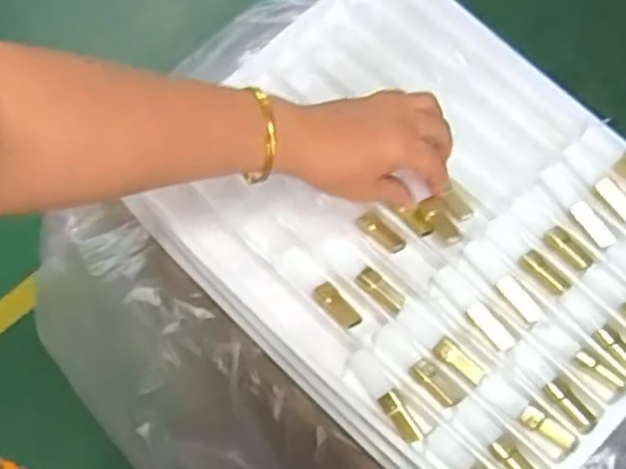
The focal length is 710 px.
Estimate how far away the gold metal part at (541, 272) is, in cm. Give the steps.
Opposite edges: (523, 254), (565, 291)
Real size ≈ 4.1 cm
Size in the image = sqrt((565 - 523)^2 + (291 - 254)^2) = 56 px
Depth = focal length * real size / size in the image = 710 * 4.1 / 56 = 52.0 cm
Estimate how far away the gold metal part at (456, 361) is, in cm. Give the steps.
Opposite edges: (437, 343), (480, 381)
Real size ≈ 4.1 cm
Size in the image = sqrt((480 - 437)^2 + (381 - 343)^2) = 57 px
Depth = focal length * real size / size in the image = 710 * 4.1 / 57 = 51.1 cm
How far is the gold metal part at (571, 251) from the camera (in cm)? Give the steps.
Opposite edges: (547, 231), (589, 267)
Real size ≈ 4.1 cm
Size in the image = sqrt((589 - 547)^2 + (267 - 231)^2) = 55 px
Depth = focal length * real size / size in the image = 710 * 4.1 / 55 = 52.9 cm
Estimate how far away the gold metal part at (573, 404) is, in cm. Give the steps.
Opposite edges: (549, 381), (591, 429)
Real size ≈ 4.4 cm
Size in the image = sqrt((591 - 549)^2 + (429 - 381)^2) = 64 px
Depth = focal length * real size / size in the image = 710 * 4.4 / 64 = 48.8 cm
